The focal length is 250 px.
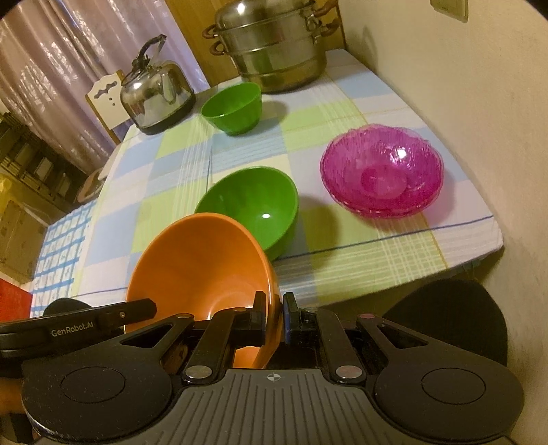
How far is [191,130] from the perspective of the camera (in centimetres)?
64.7

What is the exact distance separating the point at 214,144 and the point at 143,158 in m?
0.253

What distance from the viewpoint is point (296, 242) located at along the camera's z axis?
363 mm

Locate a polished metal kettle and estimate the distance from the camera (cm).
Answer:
[154,92], 60.2 cm

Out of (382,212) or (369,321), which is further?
(382,212)

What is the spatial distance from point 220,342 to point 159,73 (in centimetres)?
77.6

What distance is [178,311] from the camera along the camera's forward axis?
0.202 meters

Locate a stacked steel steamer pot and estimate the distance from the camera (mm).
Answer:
[271, 48], 483 mm

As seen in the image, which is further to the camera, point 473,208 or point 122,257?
point 122,257

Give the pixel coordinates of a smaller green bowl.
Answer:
[233,110]

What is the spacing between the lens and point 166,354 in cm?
6.3

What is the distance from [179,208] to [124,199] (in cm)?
21.4

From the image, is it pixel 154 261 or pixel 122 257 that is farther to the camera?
pixel 122 257

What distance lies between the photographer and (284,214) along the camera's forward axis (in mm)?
354

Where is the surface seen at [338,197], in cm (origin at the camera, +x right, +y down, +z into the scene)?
(8.4, -5.2, 32.7)

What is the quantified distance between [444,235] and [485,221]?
0.268ft

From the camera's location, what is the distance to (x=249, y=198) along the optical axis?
1.252 ft

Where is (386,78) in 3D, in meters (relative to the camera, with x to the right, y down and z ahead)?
(0.287, -0.404, 0.516)

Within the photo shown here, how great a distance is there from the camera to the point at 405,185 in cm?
34.0

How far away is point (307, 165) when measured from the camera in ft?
1.440
